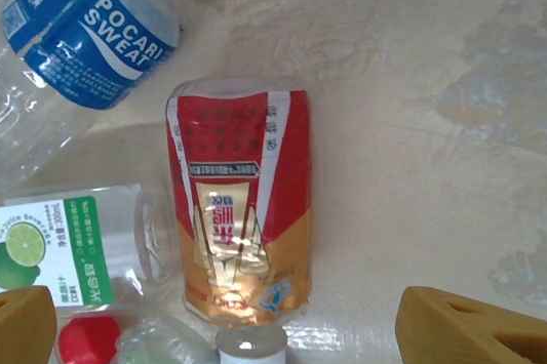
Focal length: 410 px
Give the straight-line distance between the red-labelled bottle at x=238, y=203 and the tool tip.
Roughly 58 mm.
